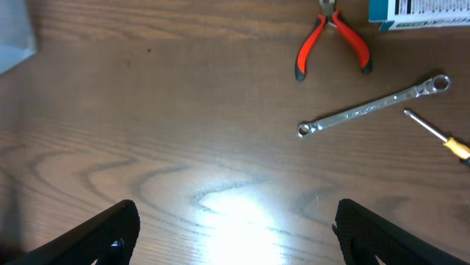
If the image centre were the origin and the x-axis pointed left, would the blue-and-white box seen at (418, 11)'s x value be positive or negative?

negative

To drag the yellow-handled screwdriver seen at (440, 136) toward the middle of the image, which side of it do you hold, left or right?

left

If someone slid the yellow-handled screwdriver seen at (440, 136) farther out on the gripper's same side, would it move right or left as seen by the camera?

right

